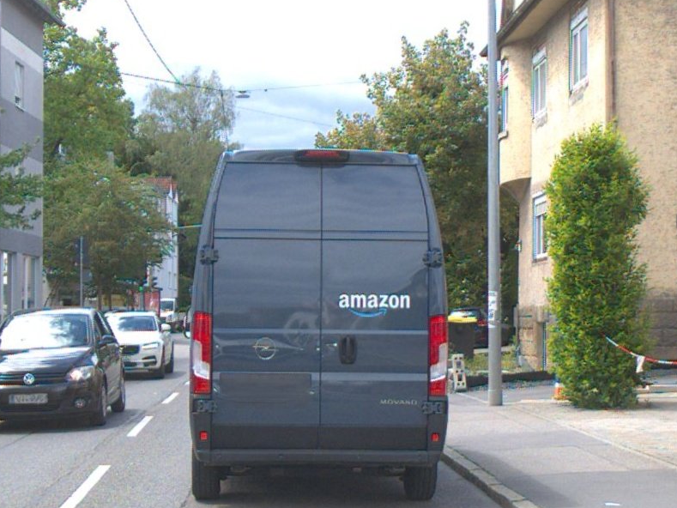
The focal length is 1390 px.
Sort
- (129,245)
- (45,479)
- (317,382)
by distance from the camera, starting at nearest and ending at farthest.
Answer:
(317,382)
(45,479)
(129,245)

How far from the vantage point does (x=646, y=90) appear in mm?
26970

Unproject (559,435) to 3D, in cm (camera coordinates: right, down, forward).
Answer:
(248, 194, 1555)

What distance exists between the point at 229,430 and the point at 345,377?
0.95m

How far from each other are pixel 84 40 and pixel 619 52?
5099 cm

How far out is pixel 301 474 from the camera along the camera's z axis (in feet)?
36.9

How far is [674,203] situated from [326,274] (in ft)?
58.2

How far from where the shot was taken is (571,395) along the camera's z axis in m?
19.7

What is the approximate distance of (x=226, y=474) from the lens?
11041 millimetres

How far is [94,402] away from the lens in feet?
59.3

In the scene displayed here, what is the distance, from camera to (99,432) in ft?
57.5

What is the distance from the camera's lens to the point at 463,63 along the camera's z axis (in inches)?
1645

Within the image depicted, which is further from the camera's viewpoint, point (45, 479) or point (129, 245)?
point (129, 245)

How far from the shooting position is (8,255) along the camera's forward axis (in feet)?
140

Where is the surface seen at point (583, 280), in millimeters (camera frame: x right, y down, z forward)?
(3391, 347, 19343)

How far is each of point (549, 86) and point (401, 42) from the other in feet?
32.8

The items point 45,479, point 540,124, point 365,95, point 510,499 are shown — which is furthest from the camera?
point 365,95

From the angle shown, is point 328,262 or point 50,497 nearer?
point 328,262

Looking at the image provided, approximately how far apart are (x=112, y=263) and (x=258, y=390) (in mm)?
52375

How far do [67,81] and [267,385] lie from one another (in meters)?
62.6

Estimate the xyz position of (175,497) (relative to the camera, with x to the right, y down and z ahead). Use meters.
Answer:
(-1.39, 1.97, 11.73)

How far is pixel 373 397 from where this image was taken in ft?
34.1

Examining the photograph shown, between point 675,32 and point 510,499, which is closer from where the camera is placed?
point 510,499
